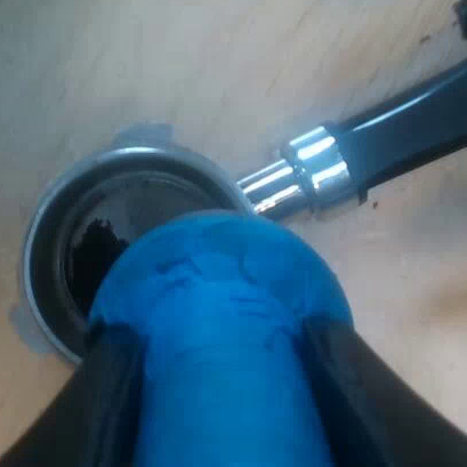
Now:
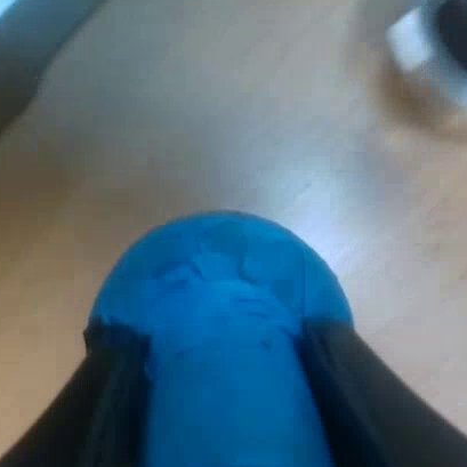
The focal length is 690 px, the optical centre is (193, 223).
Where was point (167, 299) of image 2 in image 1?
moved
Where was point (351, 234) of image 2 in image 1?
hidden
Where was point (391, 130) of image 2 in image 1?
hidden
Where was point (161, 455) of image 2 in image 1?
on the gripper
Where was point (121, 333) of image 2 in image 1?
on the gripper
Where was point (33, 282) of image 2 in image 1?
out of view
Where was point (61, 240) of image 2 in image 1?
out of view
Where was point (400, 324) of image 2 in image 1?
out of view
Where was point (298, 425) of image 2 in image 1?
on the gripper
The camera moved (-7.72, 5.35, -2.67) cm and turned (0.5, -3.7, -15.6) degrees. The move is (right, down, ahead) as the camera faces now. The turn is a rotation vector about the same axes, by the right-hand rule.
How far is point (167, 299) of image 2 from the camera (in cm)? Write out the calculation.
In image 1: it moved, so can't triangulate
Depth: about 11.4 cm
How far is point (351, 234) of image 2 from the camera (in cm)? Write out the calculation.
In image 1: hidden, so can't triangulate
Depth: about 23.2 cm
